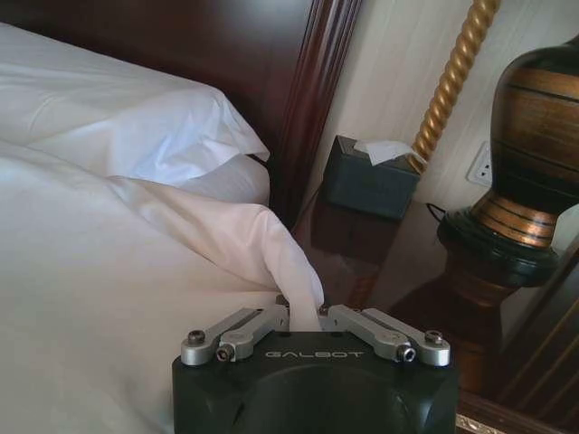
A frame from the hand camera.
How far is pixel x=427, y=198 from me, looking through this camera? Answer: 79.4 centimeters.
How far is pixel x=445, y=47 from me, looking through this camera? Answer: 67.6 centimeters.
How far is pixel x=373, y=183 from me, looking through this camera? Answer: 60.2 centimeters.
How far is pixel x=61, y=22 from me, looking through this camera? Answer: 76.7 centimeters.
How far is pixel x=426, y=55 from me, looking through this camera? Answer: 69.0 centimeters.
